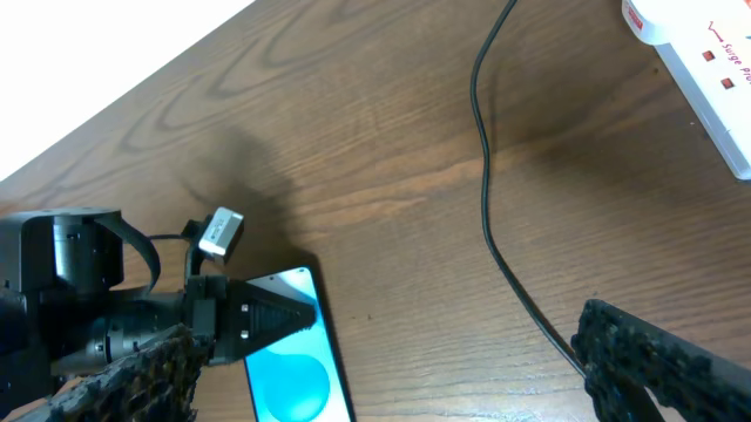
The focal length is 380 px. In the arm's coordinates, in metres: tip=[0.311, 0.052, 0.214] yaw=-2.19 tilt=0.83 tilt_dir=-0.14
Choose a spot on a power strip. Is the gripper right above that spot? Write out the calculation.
Power strip: pixel (697, 31)
Spot straight below the gripper: (506, 332)
Error right in the picture ≈ 0.141 m
Error up in the picture ≈ 0.189 m
Picture right, in the arm's axes = (cos(yaw), sin(yaw)) = (cos(-2.19), sin(-2.19)) = (-0.580, -0.814)
Picture up, in the arm's axes = (-sin(yaw), cos(yaw)) = (0.814, -0.580)
Move = error right · picture right + error up · picture up = 0.141 · (-0.580, -0.814) + 0.189 · (0.814, -0.580) = (0.072, -0.224) m
New position = tip + move = (0.311, 0.052) + (0.072, -0.224) = (0.383, -0.172) m
Distance to move = √(0.072² + (-0.224)²) = 0.235 m
Lined up (within 0.02 m)? 0.235 ≥ 0.02, so no
